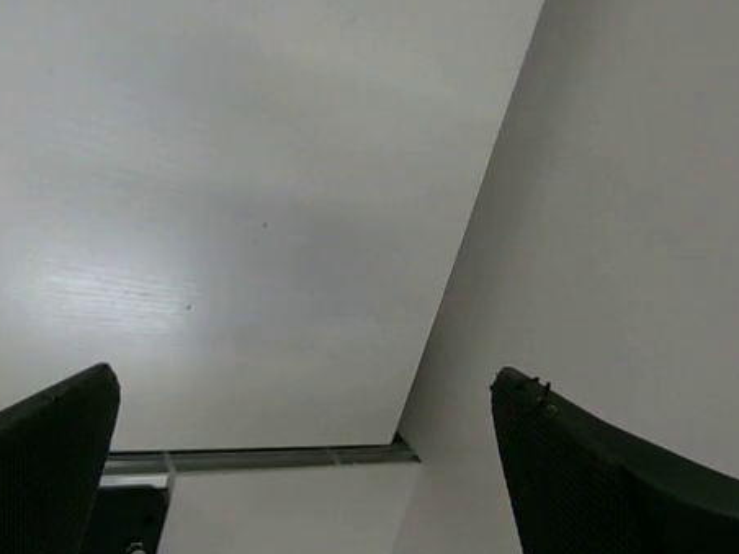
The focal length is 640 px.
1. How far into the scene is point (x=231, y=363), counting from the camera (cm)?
37 centimeters or so.
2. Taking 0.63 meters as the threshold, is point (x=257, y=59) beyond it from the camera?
No
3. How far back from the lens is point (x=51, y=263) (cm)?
30 centimeters.
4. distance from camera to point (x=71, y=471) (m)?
It's 0.12 meters away.
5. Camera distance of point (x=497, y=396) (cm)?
15 centimeters or so.
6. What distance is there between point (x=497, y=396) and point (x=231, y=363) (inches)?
Around 10 inches, point to point.
